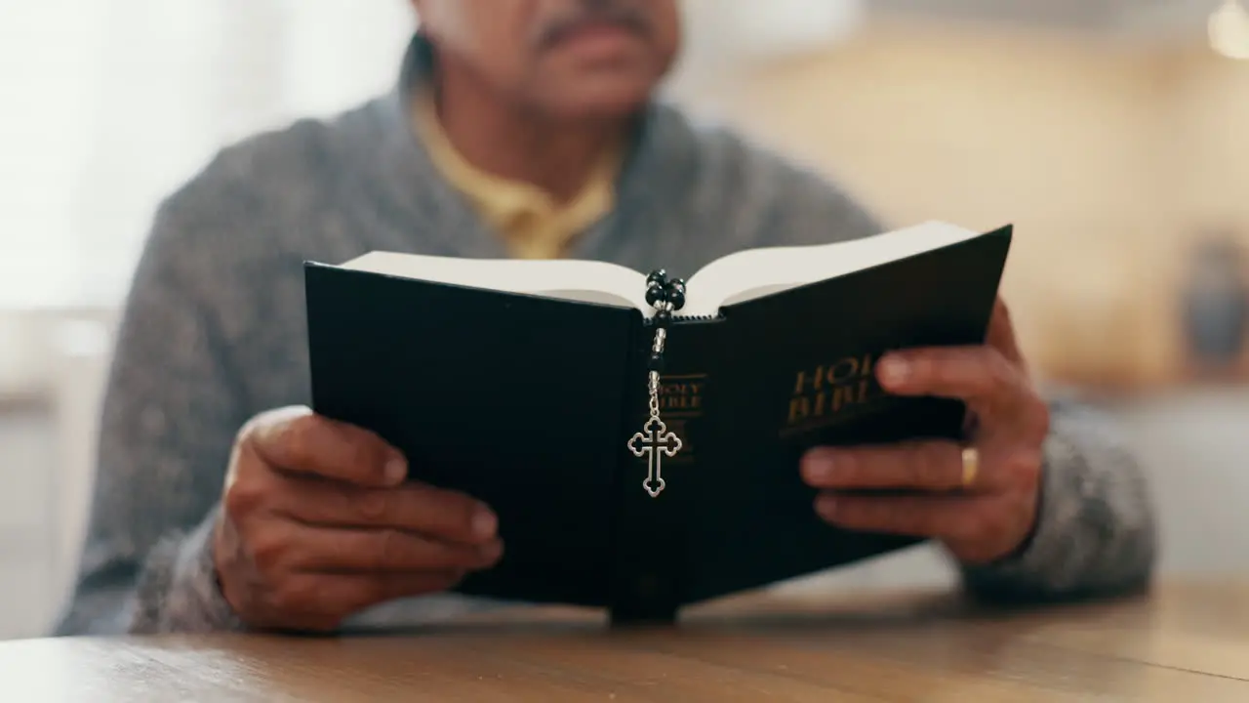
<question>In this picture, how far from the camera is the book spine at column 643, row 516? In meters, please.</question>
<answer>0.826 m</answer>
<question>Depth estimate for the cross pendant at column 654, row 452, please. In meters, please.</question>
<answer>0.795 m</answer>
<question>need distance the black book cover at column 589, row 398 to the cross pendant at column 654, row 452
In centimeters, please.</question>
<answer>3.6 cm</answer>
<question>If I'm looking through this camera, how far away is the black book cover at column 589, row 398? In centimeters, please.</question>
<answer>78.5 cm</answer>
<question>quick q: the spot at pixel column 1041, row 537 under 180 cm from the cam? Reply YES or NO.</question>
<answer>YES</answer>
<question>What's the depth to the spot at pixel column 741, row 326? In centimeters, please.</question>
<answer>77.4 cm</answer>
